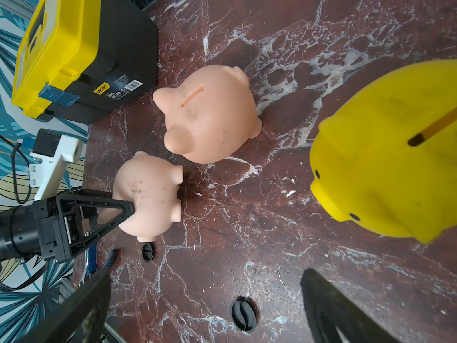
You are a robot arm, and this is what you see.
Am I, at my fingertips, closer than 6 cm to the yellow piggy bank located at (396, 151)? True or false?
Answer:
false
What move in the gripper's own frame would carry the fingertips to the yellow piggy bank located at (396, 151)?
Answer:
10.8 cm right / 4.7 cm up / 4.0 cm forward
